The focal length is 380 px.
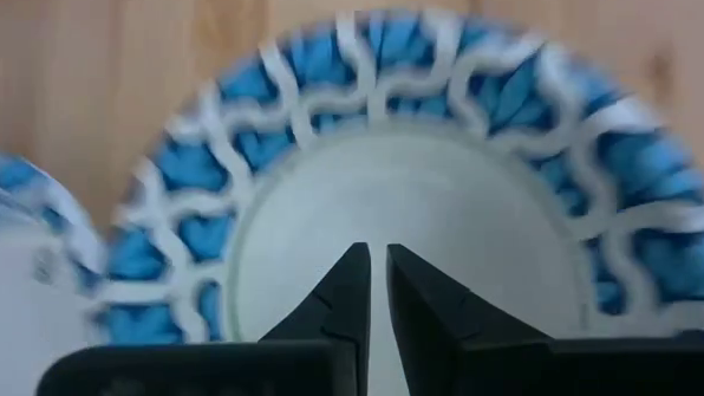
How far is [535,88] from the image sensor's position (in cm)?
11.2

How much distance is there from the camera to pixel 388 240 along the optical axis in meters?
0.152

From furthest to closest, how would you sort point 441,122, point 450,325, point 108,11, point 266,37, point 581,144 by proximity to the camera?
point 108,11, point 266,37, point 441,122, point 581,144, point 450,325

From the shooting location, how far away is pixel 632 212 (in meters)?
0.110

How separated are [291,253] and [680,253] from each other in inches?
4.79

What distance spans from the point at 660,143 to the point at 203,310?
0.500 feet

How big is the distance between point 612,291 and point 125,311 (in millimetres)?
159

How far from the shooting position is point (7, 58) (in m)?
0.227

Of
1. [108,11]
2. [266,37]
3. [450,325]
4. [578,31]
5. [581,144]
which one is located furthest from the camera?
[108,11]

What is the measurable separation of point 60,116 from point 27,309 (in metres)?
0.103

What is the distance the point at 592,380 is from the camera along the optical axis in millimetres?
36

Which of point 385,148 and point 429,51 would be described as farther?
point 385,148

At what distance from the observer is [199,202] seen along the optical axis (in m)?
0.137

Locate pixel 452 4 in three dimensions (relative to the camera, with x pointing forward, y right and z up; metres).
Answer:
(0.179, 0.047, 0.091)

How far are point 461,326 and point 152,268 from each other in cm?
11.0

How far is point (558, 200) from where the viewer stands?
12.7 centimetres

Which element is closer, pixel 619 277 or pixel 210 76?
pixel 619 277

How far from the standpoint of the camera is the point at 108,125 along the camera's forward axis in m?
0.205

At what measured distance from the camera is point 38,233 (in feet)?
0.629

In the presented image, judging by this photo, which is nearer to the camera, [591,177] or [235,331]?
[591,177]

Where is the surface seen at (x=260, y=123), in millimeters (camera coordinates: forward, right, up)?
(135, -32, 26)

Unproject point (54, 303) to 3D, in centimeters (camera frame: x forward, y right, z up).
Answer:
(18.8, -14.6, -5.2)

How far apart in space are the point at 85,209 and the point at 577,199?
22.4 centimetres
